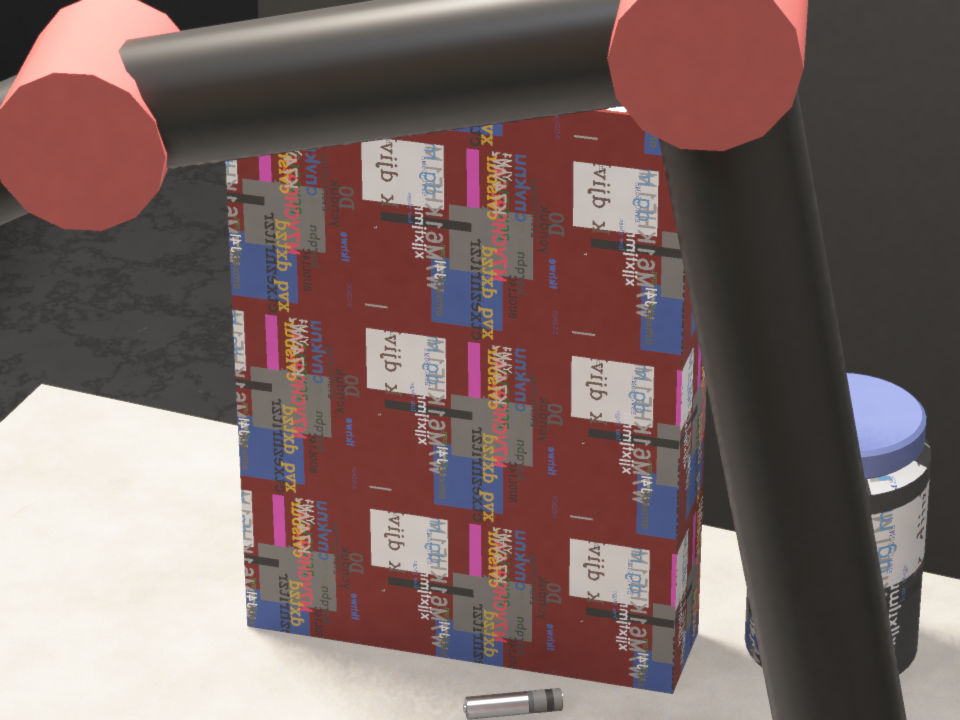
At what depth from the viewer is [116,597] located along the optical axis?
1638mm

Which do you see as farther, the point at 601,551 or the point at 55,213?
the point at 601,551

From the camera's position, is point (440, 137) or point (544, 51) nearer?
point (544, 51)

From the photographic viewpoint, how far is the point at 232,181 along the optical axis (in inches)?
59.00

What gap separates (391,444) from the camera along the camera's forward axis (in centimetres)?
154.2

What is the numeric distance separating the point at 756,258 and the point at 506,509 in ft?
1.789

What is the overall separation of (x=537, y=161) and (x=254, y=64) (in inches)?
16.42

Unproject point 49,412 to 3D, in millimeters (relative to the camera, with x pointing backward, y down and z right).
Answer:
(-1793, 28, -227)

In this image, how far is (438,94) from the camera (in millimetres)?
1019

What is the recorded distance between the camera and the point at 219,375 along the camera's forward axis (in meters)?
3.351

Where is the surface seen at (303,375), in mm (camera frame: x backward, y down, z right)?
(-1537, 7, -80)

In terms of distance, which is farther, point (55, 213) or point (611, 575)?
point (611, 575)

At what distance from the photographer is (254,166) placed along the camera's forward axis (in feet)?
4.894

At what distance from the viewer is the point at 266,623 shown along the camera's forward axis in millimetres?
1611

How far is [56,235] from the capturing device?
361.5 centimetres

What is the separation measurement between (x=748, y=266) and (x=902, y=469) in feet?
1.716

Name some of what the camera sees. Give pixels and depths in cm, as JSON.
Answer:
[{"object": "box", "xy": [472, 398], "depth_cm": 151.8}]

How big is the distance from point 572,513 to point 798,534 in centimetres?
48.2
